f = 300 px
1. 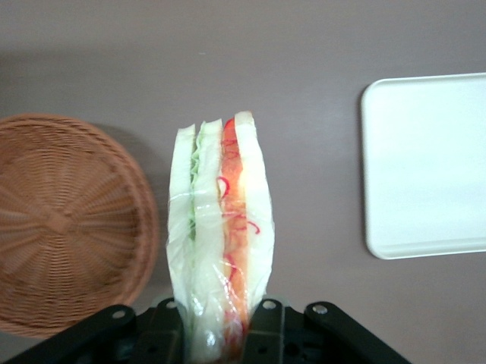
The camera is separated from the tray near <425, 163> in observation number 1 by 43.8 cm.
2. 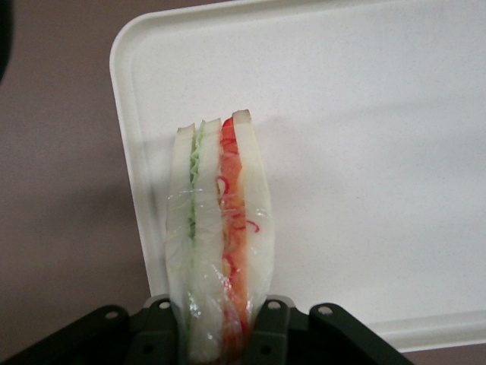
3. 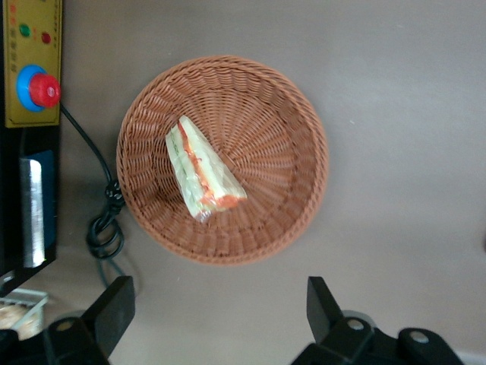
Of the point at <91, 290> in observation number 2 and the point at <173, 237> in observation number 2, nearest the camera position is the point at <173, 237> in observation number 2.
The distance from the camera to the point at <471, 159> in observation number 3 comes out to 44.6 cm.
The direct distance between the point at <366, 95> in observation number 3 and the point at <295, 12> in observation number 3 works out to 15.5 cm.
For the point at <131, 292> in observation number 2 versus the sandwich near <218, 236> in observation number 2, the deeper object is the point at <131, 292> in observation number 2.
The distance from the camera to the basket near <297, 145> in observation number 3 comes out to 42.8 cm.
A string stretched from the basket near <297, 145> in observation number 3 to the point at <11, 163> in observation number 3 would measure 37.1 cm.
